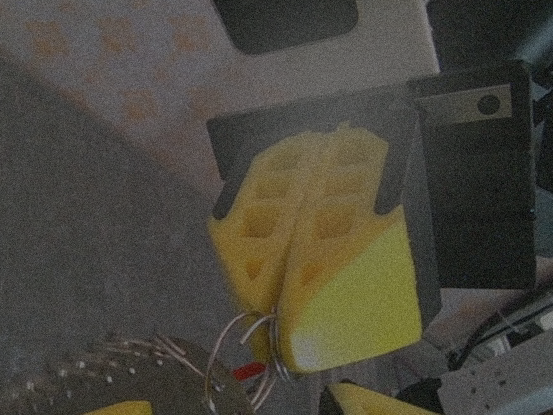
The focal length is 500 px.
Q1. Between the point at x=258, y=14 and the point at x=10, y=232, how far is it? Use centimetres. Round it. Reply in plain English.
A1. Roughly 40 centimetres in a straight line.

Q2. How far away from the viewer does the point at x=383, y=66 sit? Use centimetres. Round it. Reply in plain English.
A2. It's about 16 centimetres away.

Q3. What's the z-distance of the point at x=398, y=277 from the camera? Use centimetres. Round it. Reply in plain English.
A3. It's roughly 11 centimetres from the lens.

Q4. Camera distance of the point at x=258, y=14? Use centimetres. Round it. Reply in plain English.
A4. The point at x=258, y=14 sits about 15 centimetres away.

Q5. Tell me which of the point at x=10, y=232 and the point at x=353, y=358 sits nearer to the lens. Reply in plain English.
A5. Should be the point at x=353, y=358.

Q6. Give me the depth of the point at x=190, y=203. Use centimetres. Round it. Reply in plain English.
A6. About 67 centimetres.

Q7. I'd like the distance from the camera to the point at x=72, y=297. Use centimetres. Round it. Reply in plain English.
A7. It's 46 centimetres away.

